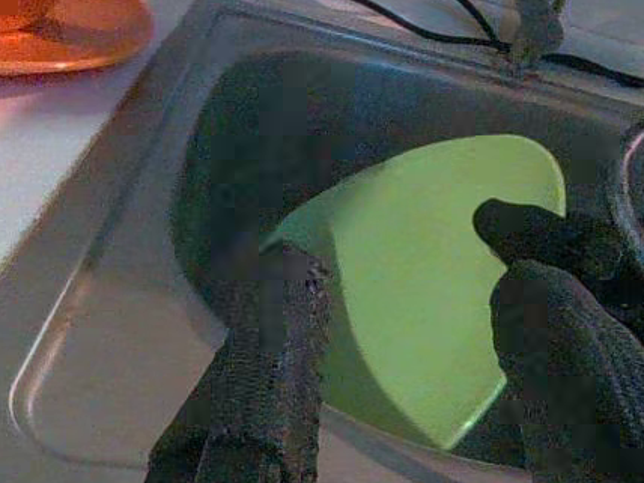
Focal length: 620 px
| depth at pixel (548, 322) | 8.3 cm. |
| farther object (pixel (119, 364) | pixel (473, 164)) | Pixel (473, 164). |
| pixel (160, 116) range from camera | 28.4 cm. |
